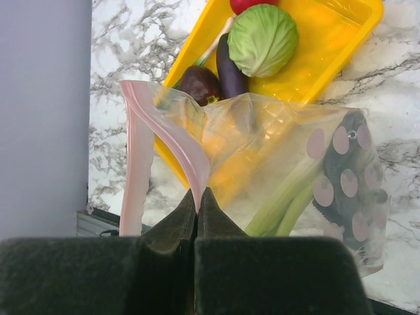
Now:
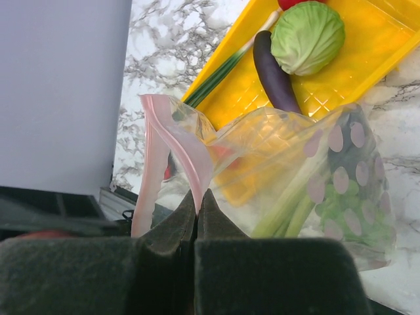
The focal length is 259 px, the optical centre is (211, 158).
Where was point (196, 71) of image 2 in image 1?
[161, 82]
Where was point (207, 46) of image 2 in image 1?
[169, 57]
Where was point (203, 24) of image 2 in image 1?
[163, 36]
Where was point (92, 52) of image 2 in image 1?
[54, 72]
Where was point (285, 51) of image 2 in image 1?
[243, 54]
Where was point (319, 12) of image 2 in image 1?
[271, 14]
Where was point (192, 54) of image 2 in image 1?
[156, 66]
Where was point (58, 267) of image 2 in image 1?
on the gripper
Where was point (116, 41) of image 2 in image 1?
[79, 60]
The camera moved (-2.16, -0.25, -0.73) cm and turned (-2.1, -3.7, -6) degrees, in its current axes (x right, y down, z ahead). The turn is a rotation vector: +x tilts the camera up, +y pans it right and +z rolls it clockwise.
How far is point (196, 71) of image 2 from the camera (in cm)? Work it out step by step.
Match in image 1: (161, 82)
Lens distortion: small
Without the rotation = (161, 82) rotated by (2.1, 3.7, 6) degrees = (186, 68)
Parallax in x = 186 − 196 = -10 px
Pixels from centre = 186 − 211 = -25 px
Depth = (focal length × move right − pixels from centre × move ahead) ÷ parallax = (259 × (-2.16) − (-25) × (-0.73)) ÷ (-10) = (-559.44 − 18.25) ÷ (-10) = -577.69 ÷ (-10) = 57.8 cm
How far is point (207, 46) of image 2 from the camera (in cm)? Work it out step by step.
Match in image 1: (169, 57)
Lens distortion: small
Without the rotation = (169, 57) rotated by (2.1, 3.7, 6) degrees = (197, 44)
Parallax in x = 197 − 207 = -10 px
Pixels from centre = 197 − 211 = -14 px
Depth = (focal length × move right − pixels from centre × move ahead) ÷ parallax = (259 × (-2.16) − (-14) × (-0.73)) ÷ (-10) = (-559.44 − 10.22) ÷ (-10) = -569.66 ÷ (-10) = 57.0 cm
